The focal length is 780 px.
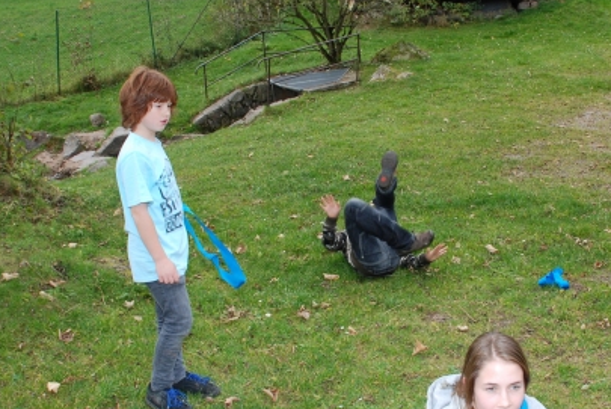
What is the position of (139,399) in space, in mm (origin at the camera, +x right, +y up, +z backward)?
(-1093, -1287, -5215)

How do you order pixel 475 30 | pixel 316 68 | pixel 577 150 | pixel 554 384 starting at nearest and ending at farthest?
pixel 554 384 → pixel 577 150 → pixel 316 68 → pixel 475 30

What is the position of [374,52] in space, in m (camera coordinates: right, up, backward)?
(1.85, 4.03, -20.91)

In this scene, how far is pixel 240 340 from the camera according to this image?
6.10 meters

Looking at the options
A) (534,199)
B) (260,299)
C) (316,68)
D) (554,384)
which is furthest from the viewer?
(316,68)

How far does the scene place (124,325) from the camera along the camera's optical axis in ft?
20.5

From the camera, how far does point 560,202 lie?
865 cm

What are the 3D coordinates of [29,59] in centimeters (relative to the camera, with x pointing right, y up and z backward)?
(-813, 426, -2398)

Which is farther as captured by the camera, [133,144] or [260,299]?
[260,299]

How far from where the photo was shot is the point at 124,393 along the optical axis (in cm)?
530

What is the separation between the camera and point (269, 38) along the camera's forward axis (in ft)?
79.6

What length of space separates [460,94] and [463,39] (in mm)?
7364

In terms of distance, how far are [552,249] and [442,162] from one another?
3176 mm

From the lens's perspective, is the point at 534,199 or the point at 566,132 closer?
the point at 534,199

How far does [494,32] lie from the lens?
22.3 metres

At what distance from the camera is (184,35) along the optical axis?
23650 millimetres

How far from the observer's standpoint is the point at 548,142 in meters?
11.2

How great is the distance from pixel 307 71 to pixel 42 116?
6.18m

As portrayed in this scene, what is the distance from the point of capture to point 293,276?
7243 mm

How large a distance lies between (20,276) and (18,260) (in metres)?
0.33

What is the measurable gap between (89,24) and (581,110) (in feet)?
63.1

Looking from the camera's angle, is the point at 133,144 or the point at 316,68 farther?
the point at 316,68

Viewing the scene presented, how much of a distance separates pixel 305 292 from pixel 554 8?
20018 mm
